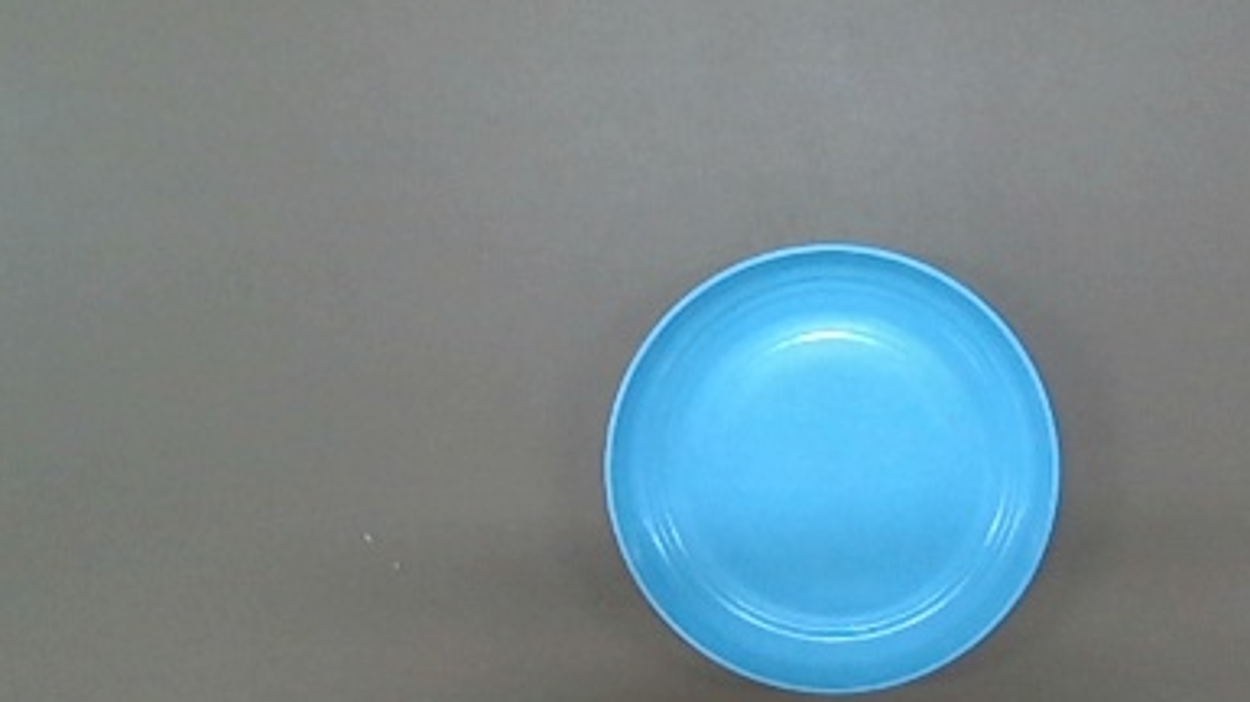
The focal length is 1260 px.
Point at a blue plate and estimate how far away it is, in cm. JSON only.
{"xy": [836, 456], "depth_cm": 56.5}
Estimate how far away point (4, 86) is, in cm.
56.6
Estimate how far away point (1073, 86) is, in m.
0.558
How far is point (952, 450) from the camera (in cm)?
56.2
